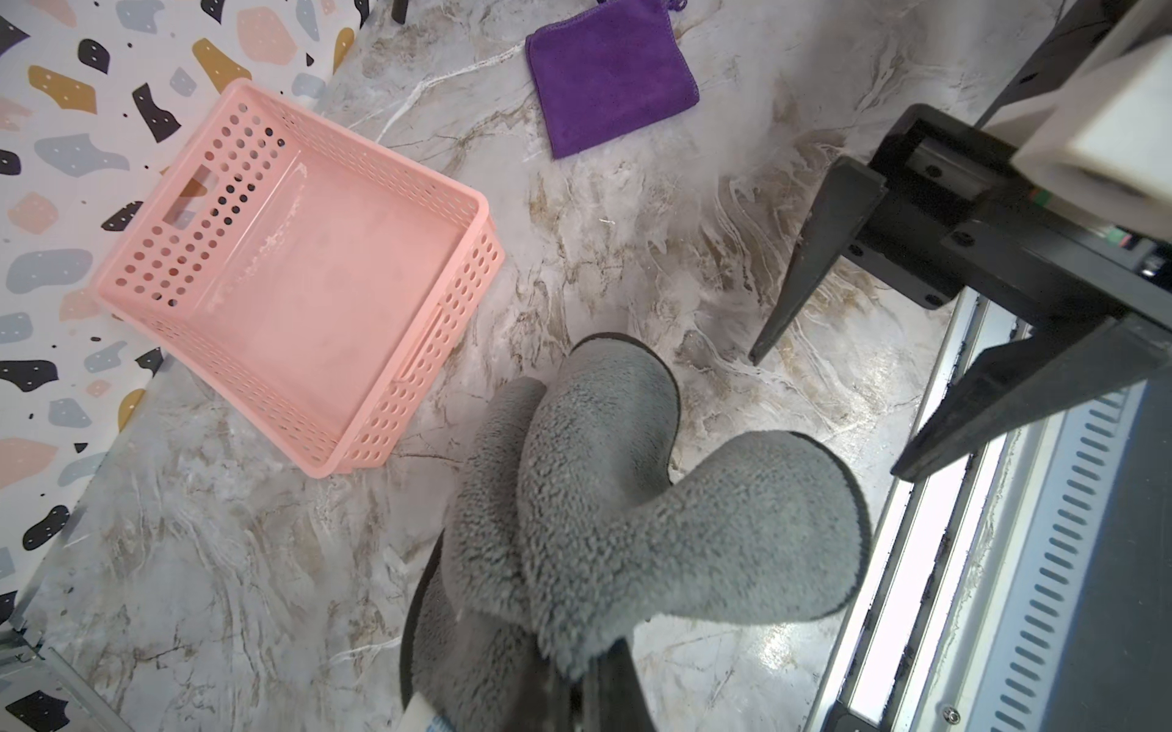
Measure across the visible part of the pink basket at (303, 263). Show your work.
True size ~ 32.8 cm
Opposite edges: (163, 178), (440, 365)
Size in pixels = sqrt((440 - 163)**2 + (365 - 178)**2) = 334 px
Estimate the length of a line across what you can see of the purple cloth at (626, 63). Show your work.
True size ~ 15.5 cm
Opposite edges: (538, 97), (676, 44)
Size in pixels = sqrt((676 - 538)**2 + (97 - 44)**2) = 148 px
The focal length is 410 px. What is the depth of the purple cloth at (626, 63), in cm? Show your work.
Depth = focal length * true size / size in pixels = 410 * 15.5 / 148 = 42.9 cm
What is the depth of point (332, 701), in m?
0.355
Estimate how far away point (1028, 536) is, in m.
0.306
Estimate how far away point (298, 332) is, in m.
0.435
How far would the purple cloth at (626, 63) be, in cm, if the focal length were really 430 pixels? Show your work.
Depth = focal length * true size / size in pixels = 430 * 15.5 / 148 = 45.0 cm
